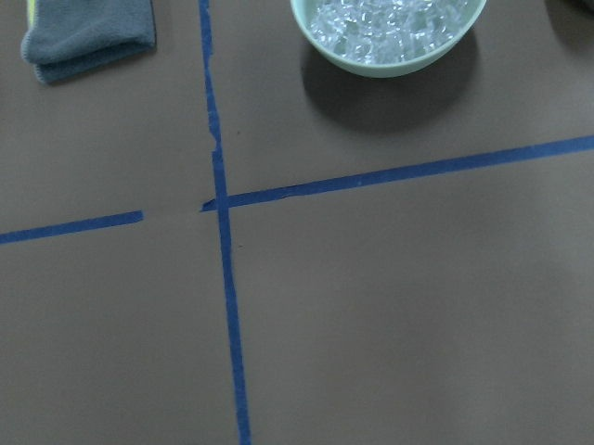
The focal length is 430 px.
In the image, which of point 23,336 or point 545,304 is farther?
point 23,336

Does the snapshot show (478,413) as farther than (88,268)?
No

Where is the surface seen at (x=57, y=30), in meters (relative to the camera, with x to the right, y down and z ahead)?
(-0.219, -0.174, 0.389)

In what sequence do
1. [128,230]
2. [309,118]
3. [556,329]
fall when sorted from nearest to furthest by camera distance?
[556,329]
[309,118]
[128,230]

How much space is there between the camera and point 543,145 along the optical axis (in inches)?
12.15

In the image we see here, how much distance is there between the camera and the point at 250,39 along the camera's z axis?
366 mm

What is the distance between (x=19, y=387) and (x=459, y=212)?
0.397 meters

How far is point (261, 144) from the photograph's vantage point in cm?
35.3

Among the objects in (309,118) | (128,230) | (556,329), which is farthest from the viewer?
(128,230)

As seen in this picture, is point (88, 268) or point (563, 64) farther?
point (88, 268)

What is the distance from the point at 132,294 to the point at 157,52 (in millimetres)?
215

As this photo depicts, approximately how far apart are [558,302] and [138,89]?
0.376m

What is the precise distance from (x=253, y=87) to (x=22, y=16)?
259 millimetres

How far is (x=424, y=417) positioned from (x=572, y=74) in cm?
26.9

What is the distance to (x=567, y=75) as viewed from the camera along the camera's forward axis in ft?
1.020

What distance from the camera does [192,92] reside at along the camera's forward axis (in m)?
0.372

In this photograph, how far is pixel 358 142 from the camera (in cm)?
33.6

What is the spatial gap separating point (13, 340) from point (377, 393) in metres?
0.319

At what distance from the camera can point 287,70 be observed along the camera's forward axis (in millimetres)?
356

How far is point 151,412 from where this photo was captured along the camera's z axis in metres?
0.346

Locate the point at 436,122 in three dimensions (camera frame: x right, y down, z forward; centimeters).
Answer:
(10.5, -7.5, 32.6)

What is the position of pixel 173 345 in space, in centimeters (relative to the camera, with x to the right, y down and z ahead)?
(-10.2, 10.1, 34.9)

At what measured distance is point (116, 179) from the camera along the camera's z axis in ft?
1.239
